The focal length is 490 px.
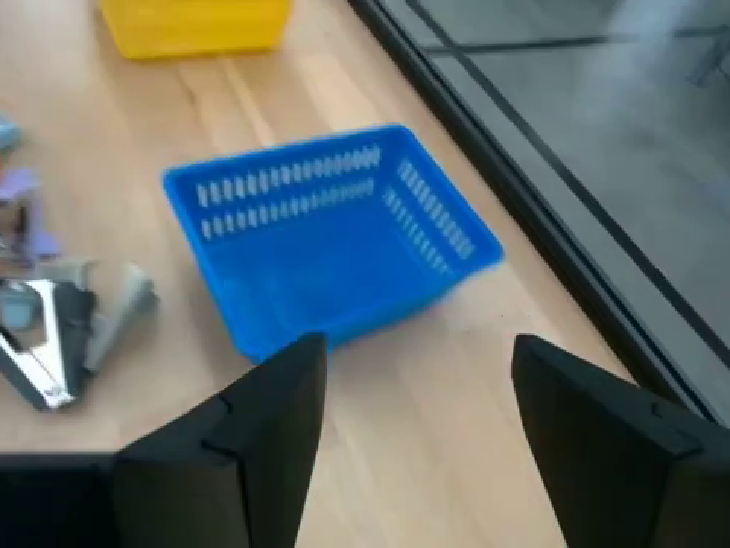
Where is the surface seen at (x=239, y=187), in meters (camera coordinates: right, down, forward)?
(-0.070, -0.048, 0.278)

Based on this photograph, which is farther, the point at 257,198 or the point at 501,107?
the point at 501,107

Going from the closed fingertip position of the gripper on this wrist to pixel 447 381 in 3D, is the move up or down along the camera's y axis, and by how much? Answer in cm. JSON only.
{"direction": "down", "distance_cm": 4.3}

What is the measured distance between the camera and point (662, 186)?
1.898 m

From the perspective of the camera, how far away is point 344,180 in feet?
1.046

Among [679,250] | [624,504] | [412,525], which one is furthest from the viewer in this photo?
[679,250]

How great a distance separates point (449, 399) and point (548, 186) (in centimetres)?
162.2

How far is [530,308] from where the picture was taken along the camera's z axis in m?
0.327

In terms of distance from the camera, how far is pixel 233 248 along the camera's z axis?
0.299 m

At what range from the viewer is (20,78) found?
34.1 centimetres

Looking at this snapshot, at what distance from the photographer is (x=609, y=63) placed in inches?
94.34

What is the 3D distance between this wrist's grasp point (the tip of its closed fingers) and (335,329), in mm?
124

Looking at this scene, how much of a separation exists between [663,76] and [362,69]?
263.8 cm

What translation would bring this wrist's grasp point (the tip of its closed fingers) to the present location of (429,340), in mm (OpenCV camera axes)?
(25, 21, 187)

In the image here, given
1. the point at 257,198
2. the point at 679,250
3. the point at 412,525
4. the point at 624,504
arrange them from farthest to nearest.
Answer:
the point at 679,250, the point at 257,198, the point at 412,525, the point at 624,504

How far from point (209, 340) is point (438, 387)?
129mm

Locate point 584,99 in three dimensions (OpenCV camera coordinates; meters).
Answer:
(0.970, -0.768, 2.144)

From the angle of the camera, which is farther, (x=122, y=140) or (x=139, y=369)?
(x=122, y=140)

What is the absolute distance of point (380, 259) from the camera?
12.59 inches

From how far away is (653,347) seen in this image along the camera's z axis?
31.4cm

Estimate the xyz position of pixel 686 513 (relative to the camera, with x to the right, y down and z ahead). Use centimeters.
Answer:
(3.6, 2.7, 5.4)

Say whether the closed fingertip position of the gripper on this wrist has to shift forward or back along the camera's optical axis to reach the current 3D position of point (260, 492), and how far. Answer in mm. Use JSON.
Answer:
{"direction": "back", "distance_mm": 42}

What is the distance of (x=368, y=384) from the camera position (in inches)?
10.70

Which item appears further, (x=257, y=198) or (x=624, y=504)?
(x=257, y=198)

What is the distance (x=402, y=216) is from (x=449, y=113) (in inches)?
5.48

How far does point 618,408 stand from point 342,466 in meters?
0.196

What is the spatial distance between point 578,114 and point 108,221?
2155mm
